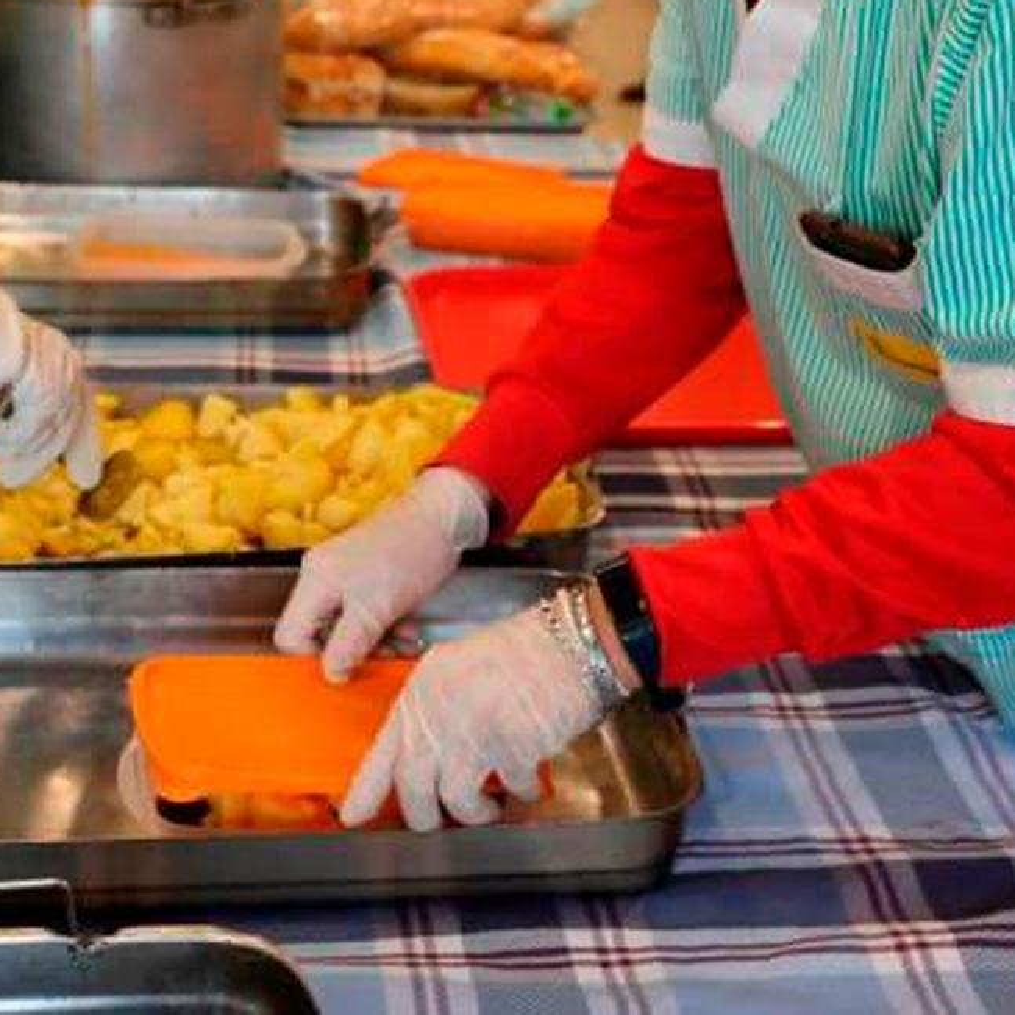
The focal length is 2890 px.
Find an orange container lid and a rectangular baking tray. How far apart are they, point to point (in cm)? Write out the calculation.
Orange container lid: at (256, 723), depth ≈ 151.1 cm
Rectangular baking tray: at (47, 742), depth ≈ 158.9 cm
Difference across the image ≈ 11.8 cm
Depth difference = 158.9 - 151.1 = 7.8 cm
Straight-line distance = √(difference across the image² + depth difference²) = √(11.8² + 7.8²) = 14.1 cm
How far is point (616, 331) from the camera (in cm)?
175.6
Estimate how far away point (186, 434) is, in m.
1.86
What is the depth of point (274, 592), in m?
1.66
